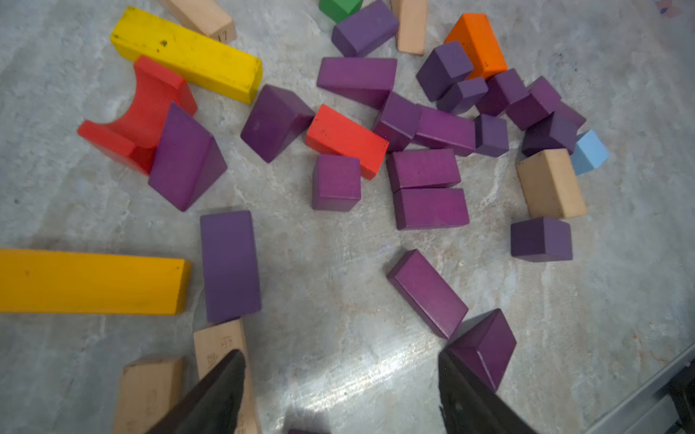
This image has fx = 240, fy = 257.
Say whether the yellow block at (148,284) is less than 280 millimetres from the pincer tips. yes
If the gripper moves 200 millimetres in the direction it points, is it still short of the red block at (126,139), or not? no
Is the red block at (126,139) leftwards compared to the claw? yes
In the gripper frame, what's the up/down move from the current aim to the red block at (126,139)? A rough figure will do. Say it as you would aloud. sixty-five millimetres up
